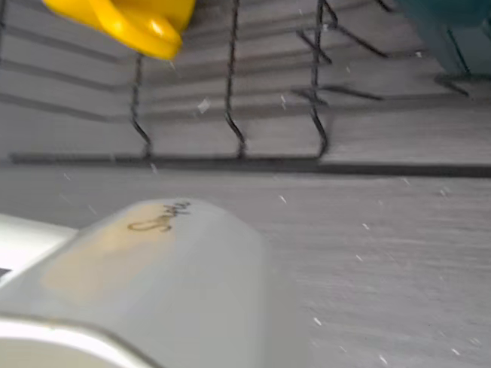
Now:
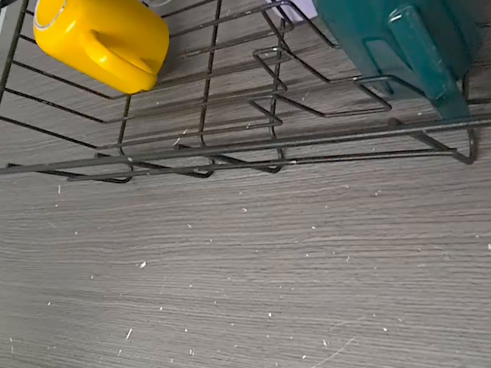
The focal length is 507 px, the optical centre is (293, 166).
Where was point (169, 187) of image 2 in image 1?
[191, 167]
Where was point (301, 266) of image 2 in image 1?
[352, 269]
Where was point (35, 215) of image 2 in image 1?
[46, 186]
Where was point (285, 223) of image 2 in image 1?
[332, 218]
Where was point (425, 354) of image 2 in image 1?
out of view
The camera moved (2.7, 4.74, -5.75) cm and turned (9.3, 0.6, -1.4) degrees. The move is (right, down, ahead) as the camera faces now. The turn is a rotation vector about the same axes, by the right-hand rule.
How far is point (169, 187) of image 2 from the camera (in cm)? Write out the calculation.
Same point in image 1: (191, 167)
Lens distortion: small
With the camera's turn undone = (191, 167) rotated by (-9.3, -0.6, 1.4) degrees = (183, 248)
Parallax in y = 248 - 187 = 61 px
Pixels from centre = 248 - 166 = 82 px
Depth = (focal length × move down - pixels from centre × move ahead) / parallax = (507 × 4.74 - 82 × (-5.75)) / 61 = (2403.18 - (-471.5)) / 61 = 2874.68 / 61 = 47.1 cm
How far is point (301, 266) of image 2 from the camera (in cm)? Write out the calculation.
Same point in image 1: (352, 269)
Lens distortion: small, but non-square pixels can throw off triangulation
Estimated depth ≈ 37.2 cm
